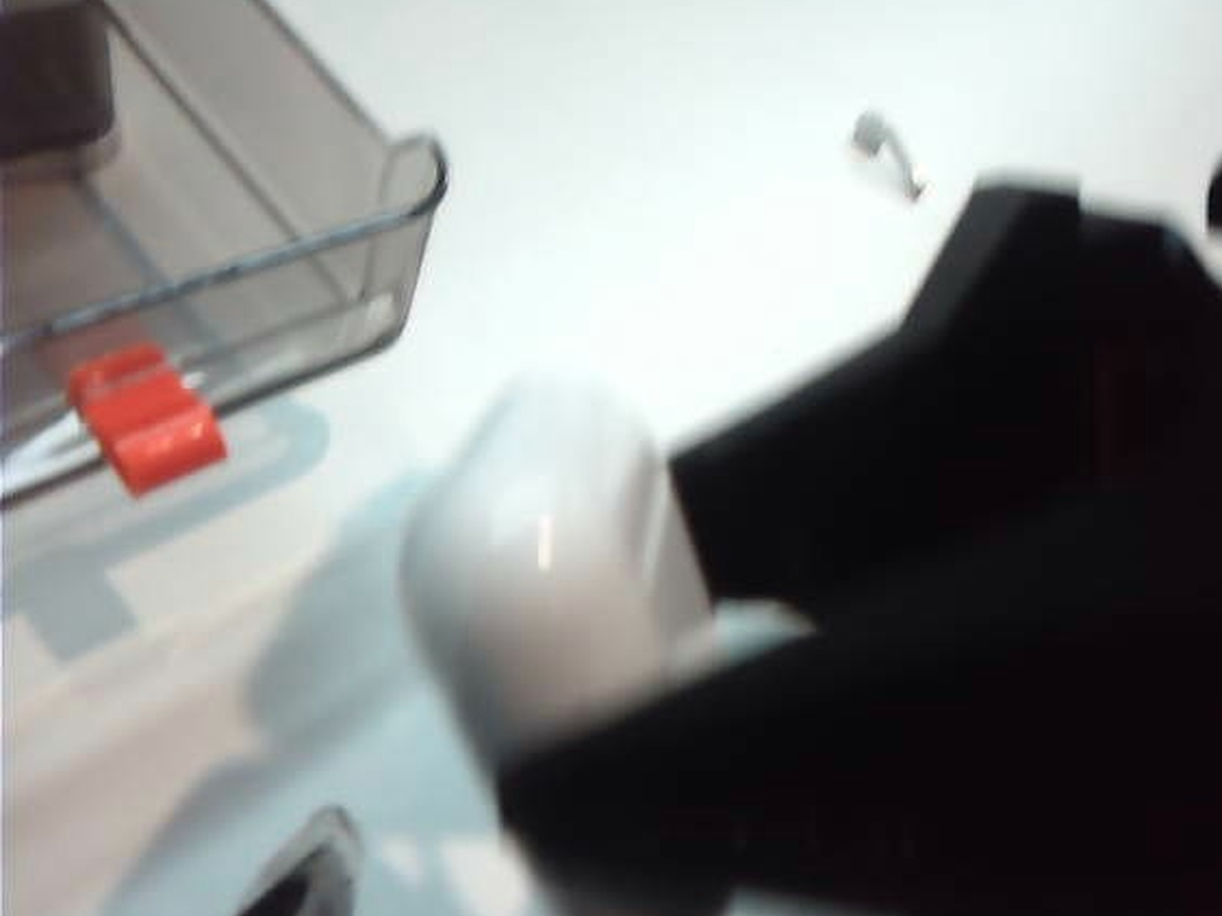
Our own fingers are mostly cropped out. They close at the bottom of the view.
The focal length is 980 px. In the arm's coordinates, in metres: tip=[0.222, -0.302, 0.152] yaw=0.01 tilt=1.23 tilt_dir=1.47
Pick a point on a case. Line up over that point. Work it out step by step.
Case: at (554, 584)
Going straight down, the gripper lands at: (616, 872)
Error right in the image: about -0.014 m
Error up in the image: about 0.010 m
Image right, in the arm's axes = (cos(yaw), sin(yaw)) = (cos(0.01), sin(0.01)) = (1.000, 0.010)
Image up, in the arm's axes = (-sin(yaw), cos(yaw)) = (-0.010, 1.000)
Move = error right * image right + error up * image up = -0.014 * (1.000, 0.010) + 0.010 * (-0.010, 1.000) = (-0.014, 0.010) m
Target = tip + move = (0.222, -0.302) + (-0.014, 0.010) = (0.208, -0.292) m
Distance to move = sqrt((-0.014)^2 + 0.010^2) = 0.017 m
Lined up already (within 0.02 m)? 0.017 < 0.02, so yes
